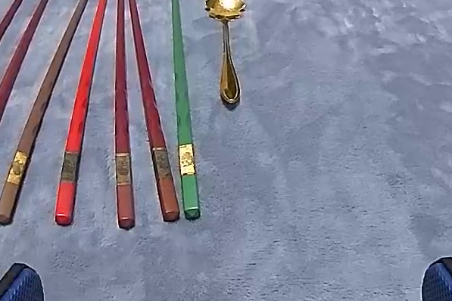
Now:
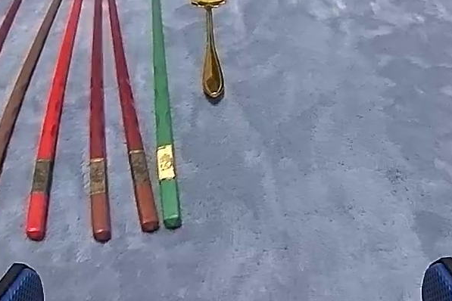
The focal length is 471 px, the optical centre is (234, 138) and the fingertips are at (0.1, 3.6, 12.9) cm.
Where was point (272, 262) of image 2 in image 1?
[282, 253]
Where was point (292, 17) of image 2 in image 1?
[303, 33]
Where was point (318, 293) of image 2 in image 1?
[323, 281]
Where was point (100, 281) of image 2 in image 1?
[124, 264]
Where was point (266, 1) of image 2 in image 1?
[279, 17]
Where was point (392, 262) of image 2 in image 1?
[391, 256]
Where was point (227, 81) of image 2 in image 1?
[242, 89]
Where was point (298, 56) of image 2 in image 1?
[308, 69]
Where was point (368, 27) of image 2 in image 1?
[374, 45]
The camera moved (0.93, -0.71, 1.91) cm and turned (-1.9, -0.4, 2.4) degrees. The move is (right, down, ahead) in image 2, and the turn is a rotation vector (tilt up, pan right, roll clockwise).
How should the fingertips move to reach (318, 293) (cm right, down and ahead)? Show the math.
In image 1: (323, 281)
Lens distortion: small
Without the rotation = (323, 281) rotated by (1.9, 0.4, -2.4) degrees = (331, 260)
Parallax in y = 260 - 293 = -33 px
Pixels from centre = 260 - 138 = 122 px
Depth = (focal length * move down - pixels from centre * move ahead) / parallax = (471 * (-0.71) - 122 * 1.91) / (-33) = (-334.41 - 233.02) / (-33) = -567.43 / (-33) = 17.2 cm
Right of the camera ≈ 3.2 cm
Down from the camera ≈ 6.0 cm
Offset = (right, down, depth) - fingertips = (3.2, 6.0, 17.2) - (0.1, 3.6, 12.9) = (3.1, 2.4, 4.3) cm
Would the fingertips close on that exact spot? no
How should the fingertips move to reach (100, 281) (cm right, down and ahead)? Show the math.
In image 1: (124, 264)
Lens distortion: too large to triangulate
Estimated depth ≈ 16.9 cm
Right of the camera ≈ -5.1 cm
Down from the camera ≈ 5.5 cm
Offset = (right, down, depth) - fingertips = (-5.1, 5.5, 16.9) - (0.1, 3.6, 12.9) = (-5.2, 1.9, 4.0) cm
Would the fingertips close on that exact spot? no
